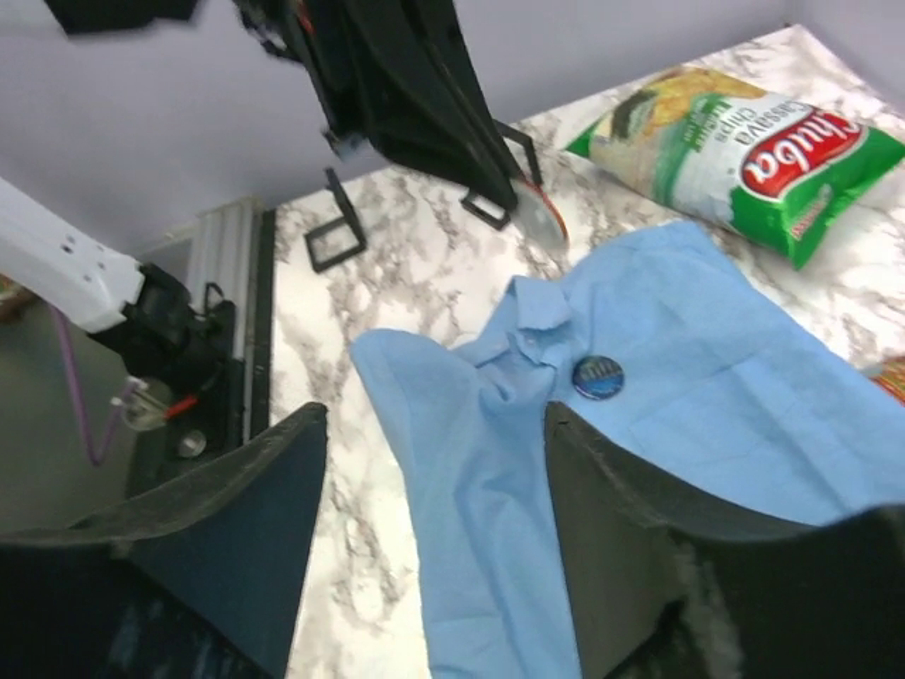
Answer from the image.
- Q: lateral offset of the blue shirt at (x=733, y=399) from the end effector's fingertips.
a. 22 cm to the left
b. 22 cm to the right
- b
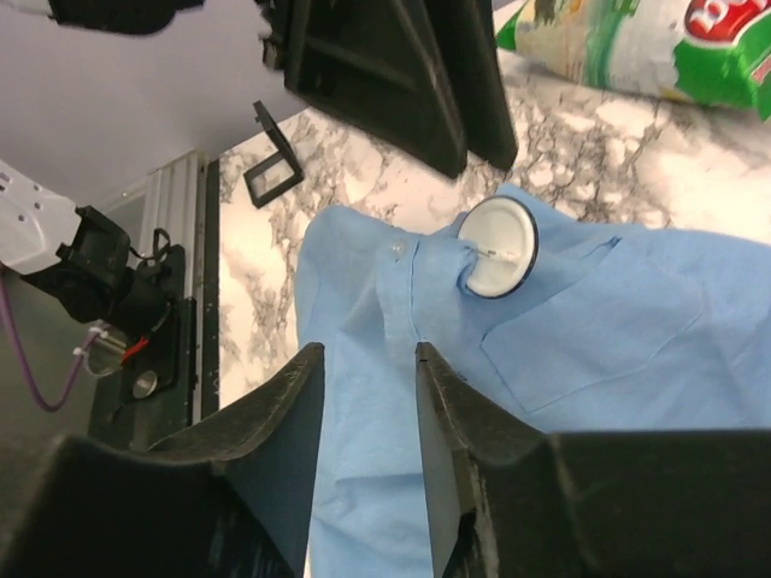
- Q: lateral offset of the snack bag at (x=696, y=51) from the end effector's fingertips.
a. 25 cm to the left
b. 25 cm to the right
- b
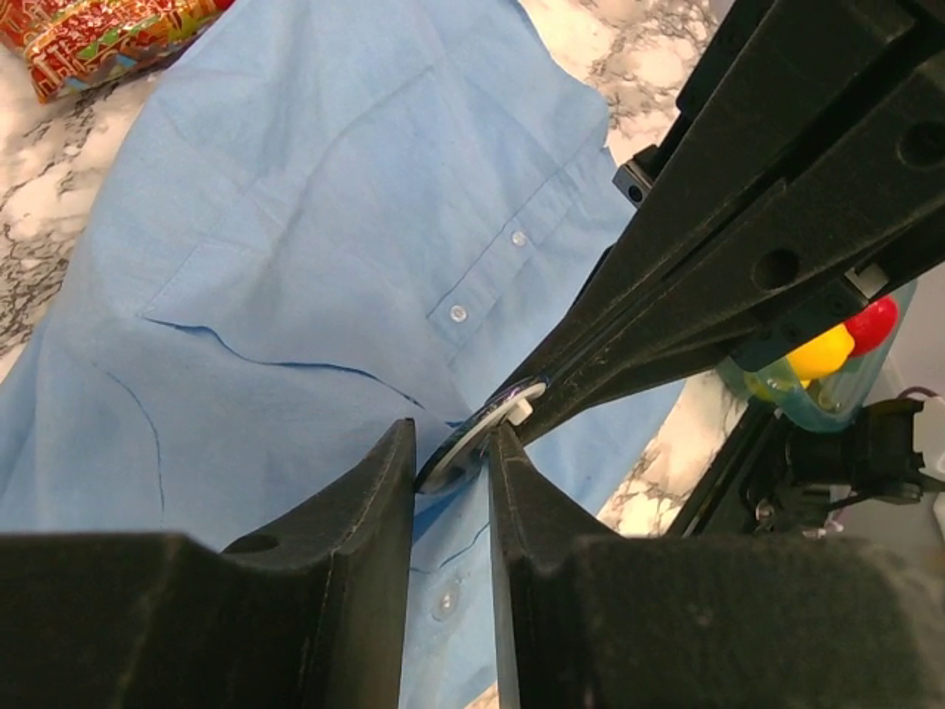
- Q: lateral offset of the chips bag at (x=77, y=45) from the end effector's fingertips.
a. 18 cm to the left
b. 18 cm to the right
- a
